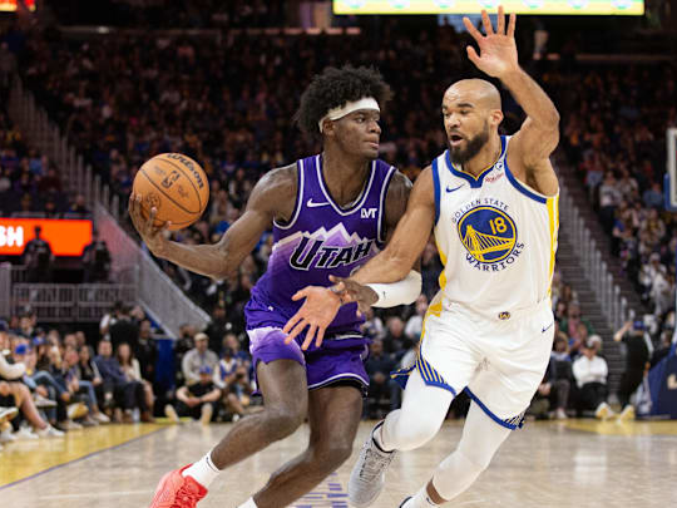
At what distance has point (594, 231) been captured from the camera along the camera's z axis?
2405cm

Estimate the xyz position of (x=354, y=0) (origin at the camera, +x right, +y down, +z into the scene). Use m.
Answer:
(0.35, -5.73, 24.66)

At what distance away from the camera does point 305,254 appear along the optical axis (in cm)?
565

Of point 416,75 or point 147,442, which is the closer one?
point 147,442

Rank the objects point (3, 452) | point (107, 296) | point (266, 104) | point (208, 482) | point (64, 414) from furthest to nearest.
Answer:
point (266, 104) → point (107, 296) → point (64, 414) → point (3, 452) → point (208, 482)

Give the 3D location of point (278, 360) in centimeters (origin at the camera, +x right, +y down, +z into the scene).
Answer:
(-30, 53, 546)

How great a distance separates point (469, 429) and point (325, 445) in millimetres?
782

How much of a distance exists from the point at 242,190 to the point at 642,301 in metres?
8.27

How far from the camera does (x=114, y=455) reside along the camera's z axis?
36.1 ft

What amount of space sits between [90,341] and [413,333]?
6.16 m

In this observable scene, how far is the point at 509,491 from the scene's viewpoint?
8.27 metres

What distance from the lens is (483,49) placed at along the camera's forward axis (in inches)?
202

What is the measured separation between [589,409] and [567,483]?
9.49 meters

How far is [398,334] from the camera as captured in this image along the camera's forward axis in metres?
17.2

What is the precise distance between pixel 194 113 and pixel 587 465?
17678 mm

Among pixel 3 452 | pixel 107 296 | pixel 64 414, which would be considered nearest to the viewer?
pixel 3 452

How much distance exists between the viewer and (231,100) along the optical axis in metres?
26.8

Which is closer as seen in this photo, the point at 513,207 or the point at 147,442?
the point at 513,207

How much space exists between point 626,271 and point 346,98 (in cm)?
1754

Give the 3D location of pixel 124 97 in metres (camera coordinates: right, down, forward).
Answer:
(-5.12, -3.75, 25.97)

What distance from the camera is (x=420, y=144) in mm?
25262

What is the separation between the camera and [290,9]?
3143cm

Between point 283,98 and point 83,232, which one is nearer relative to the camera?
point 83,232
